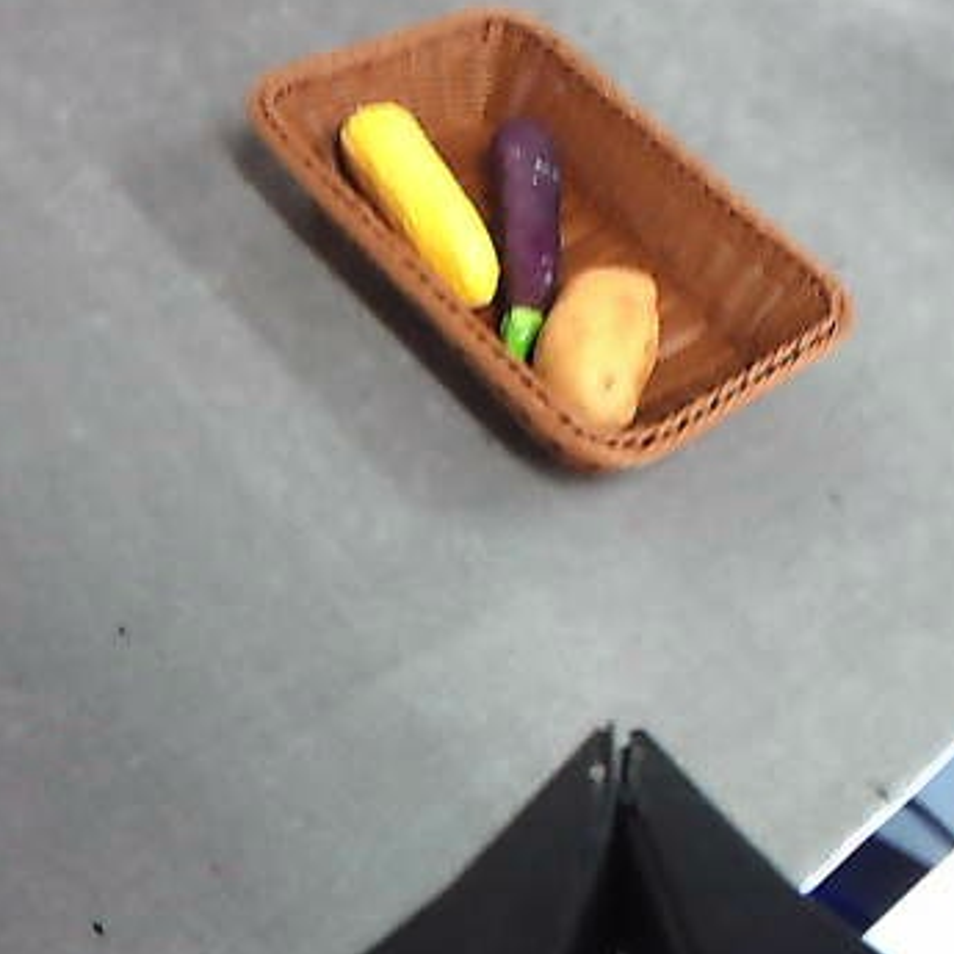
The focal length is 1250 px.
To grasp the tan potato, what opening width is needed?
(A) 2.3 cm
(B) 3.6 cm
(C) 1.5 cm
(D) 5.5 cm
(D)
